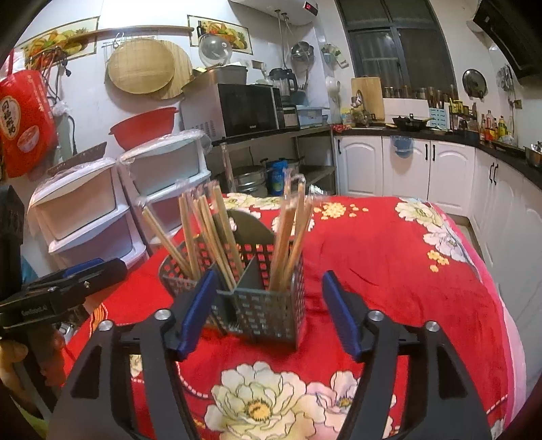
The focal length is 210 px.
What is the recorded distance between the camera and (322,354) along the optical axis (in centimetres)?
21.2

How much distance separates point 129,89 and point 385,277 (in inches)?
45.62

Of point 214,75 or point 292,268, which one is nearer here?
point 292,268

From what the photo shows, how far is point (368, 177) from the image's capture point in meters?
1.596

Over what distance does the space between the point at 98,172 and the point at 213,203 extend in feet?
1.713

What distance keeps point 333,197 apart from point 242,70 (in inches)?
29.23

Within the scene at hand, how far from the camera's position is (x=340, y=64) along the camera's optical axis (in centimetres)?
164.2

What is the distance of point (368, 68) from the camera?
163.8 centimetres

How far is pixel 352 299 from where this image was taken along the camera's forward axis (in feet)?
0.279

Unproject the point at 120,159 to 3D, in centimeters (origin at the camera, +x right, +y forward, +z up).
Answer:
(-47.8, 52.2, 20.3)

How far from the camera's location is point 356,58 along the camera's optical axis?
1.599m

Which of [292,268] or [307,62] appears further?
[307,62]

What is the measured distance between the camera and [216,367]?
0.692 ft

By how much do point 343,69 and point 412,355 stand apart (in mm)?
2434

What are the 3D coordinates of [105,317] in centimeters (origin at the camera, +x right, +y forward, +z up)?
(-34.0, 29.7, -19.7)

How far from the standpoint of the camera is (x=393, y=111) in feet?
5.213

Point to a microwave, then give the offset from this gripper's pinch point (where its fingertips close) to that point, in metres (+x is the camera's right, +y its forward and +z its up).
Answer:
(244, 108), offset (-0.116, 0.733, 0.566)

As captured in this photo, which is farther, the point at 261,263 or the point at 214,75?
the point at 214,75
